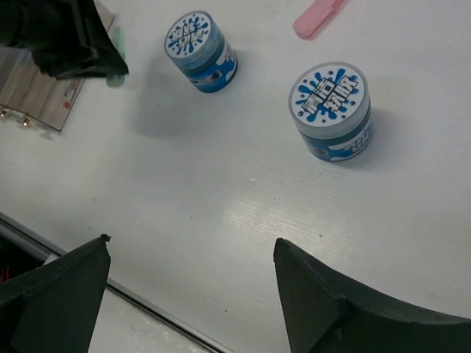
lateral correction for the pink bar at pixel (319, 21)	Right
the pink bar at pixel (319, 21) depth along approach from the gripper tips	314 millimetres
